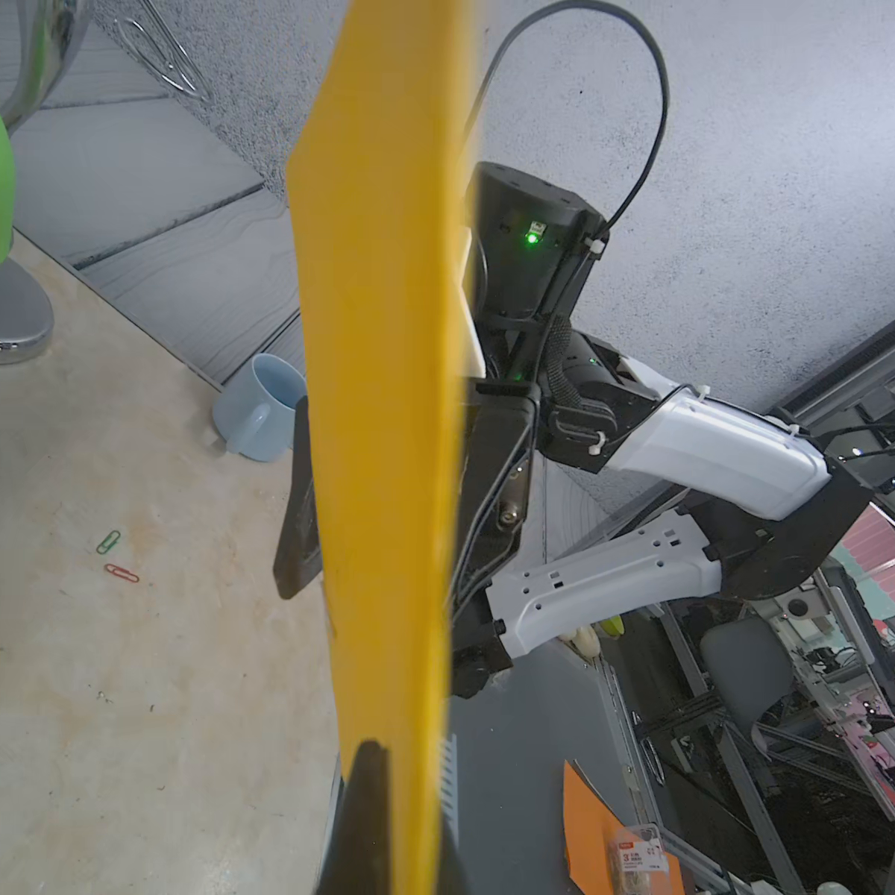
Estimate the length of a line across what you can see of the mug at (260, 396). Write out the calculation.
True size ≈ 11.7 cm
Edge pixels: (244, 455), (272, 355)
Size in the image = √((272 − 244)² + (455 − 355)²) = 104 px
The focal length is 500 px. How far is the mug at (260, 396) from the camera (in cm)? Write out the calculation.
Distance = focal length × true size ÷ size in the image = 500 × 11.7 ÷ 104 = 56.2 cm
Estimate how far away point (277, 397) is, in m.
0.613
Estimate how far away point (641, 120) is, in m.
0.540
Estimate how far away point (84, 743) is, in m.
0.328
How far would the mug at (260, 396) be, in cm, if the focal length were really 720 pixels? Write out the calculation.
Distance = focal length × true size ÷ size in the image = 720 × 11.7 ÷ 104 = 81.0 cm
